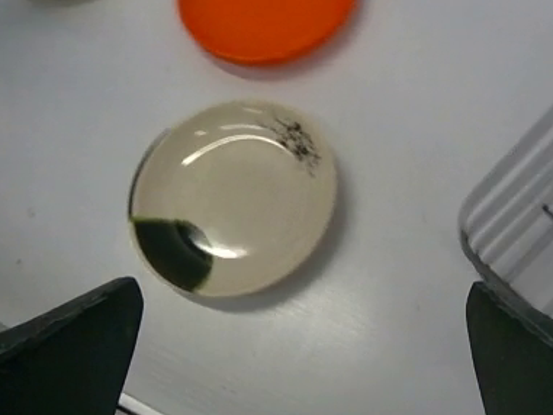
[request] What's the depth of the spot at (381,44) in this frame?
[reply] 45 centimetres
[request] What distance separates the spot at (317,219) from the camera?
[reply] 40 centimetres
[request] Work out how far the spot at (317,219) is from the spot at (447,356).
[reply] 13 centimetres
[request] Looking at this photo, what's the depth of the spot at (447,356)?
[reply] 35 centimetres
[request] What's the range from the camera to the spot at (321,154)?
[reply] 41 centimetres
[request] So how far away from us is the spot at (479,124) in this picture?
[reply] 41 centimetres
